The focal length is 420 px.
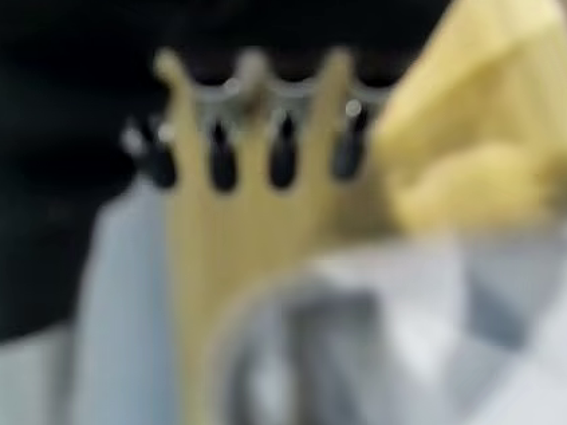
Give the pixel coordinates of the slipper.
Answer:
[416,386]

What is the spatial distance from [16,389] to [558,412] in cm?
15.5

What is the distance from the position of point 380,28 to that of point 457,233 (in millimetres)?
116

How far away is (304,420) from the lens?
182mm

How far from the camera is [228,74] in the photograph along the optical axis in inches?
4.27

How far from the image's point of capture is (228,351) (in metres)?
0.167

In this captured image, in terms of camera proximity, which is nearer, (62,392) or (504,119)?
(62,392)

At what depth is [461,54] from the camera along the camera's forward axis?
19.2 cm

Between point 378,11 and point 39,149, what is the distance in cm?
5.7

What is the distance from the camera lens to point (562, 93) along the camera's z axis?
0.161 metres

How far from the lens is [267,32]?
2.79 inches

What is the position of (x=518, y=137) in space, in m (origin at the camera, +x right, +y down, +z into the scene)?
(0.089, -0.028, 0.171)

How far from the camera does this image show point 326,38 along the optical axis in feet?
0.245

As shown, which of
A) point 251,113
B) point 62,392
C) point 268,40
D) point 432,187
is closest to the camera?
point 268,40

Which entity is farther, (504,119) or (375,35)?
(504,119)

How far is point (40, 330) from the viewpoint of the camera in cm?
8.2

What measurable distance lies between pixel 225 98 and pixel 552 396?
5.39 inches

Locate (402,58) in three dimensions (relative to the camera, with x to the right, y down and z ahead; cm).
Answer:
(2.2, -2.9, 8.5)
